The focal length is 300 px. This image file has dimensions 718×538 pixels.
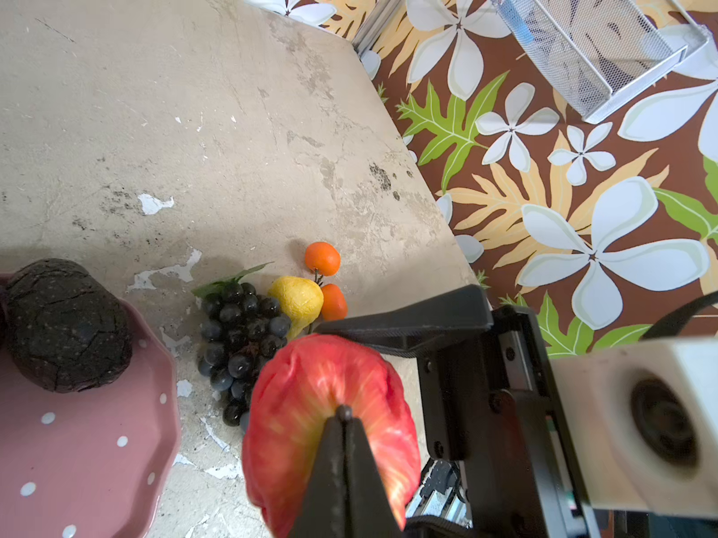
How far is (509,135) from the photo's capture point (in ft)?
2.048

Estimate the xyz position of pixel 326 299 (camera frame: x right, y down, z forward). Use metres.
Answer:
(-0.037, 0.031, 0.331)

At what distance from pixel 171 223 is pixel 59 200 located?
80 millimetres

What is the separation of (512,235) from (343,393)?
0.665 metres

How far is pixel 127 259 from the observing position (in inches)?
9.66

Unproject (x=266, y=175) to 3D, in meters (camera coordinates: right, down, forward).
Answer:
(-0.120, -0.114, 0.383)

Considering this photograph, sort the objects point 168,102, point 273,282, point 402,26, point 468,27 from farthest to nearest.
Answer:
point 402,26 > point 468,27 > point 168,102 > point 273,282

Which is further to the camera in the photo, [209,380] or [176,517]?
[209,380]

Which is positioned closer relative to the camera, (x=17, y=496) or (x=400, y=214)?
(x=17, y=496)

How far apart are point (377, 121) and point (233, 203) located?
0.415 meters

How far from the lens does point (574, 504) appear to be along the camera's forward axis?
0.382 ft

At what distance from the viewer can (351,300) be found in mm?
400

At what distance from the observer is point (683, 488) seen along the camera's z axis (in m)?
0.078

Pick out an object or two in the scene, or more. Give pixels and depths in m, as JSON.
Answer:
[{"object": "pink dotted fruit bowl", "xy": [164, 419], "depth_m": 0.212}, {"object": "black grapes", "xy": [240, 334], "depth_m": 0.249}, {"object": "red apple", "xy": [299, 410], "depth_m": 0.096}, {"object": "lemon", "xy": [295, 297], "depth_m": 0.285}, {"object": "avocado", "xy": [67, 326], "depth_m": 0.158}]

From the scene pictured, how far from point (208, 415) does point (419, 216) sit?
1.581ft

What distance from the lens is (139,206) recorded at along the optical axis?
26.7cm

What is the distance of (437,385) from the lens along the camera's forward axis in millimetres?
172

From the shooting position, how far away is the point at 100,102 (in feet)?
0.909
